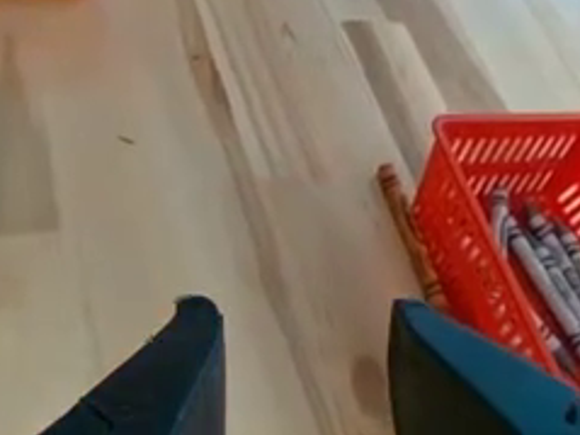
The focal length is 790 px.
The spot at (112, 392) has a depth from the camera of 74 mm.
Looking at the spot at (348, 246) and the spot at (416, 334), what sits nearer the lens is the spot at (416, 334).
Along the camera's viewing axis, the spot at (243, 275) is 347 mm out.
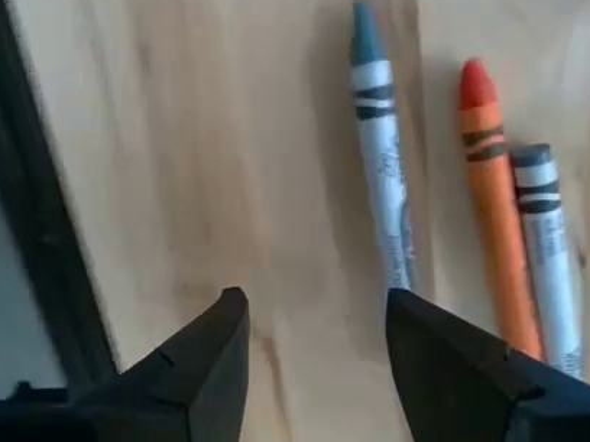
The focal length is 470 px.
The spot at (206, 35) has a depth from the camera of 108 mm.
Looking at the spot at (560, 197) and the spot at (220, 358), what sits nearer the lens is the spot at (220, 358).
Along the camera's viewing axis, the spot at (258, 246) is 123 mm out.
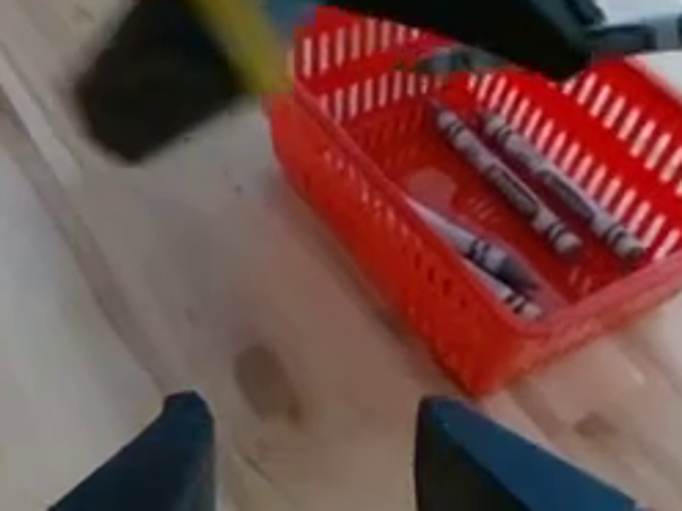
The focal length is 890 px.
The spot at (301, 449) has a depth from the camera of 266 mm.
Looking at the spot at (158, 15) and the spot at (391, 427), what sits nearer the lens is the spot at (158, 15).
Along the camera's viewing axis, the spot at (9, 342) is 278 mm out.
